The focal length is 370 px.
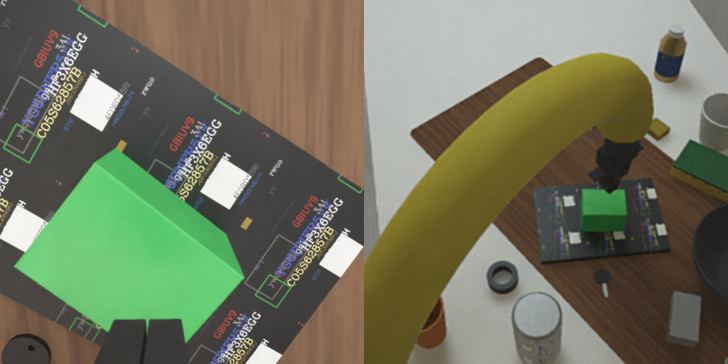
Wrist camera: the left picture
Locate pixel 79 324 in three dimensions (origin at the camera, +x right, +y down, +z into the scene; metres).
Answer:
(-0.055, 0.076, 0.196)

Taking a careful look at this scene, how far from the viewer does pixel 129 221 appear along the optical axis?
0.133m

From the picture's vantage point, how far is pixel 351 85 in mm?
187

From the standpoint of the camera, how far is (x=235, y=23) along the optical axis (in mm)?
179

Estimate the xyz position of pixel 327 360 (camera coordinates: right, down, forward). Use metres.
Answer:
(0.085, 0.104, 0.216)

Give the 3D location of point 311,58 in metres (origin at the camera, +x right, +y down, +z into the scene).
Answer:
(0.064, -0.061, 0.183)

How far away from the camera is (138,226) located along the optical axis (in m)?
0.133

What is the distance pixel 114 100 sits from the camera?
175 millimetres

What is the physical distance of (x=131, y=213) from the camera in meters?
0.132

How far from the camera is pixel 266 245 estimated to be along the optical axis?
0.625ft

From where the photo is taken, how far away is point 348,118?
7.46 inches

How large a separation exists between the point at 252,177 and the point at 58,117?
0.321 ft

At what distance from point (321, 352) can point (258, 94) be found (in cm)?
15.1

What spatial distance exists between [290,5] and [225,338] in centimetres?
17.3

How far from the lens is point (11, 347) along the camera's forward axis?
205mm

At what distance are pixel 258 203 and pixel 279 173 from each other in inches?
0.72

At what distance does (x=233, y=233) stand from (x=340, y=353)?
0.334ft
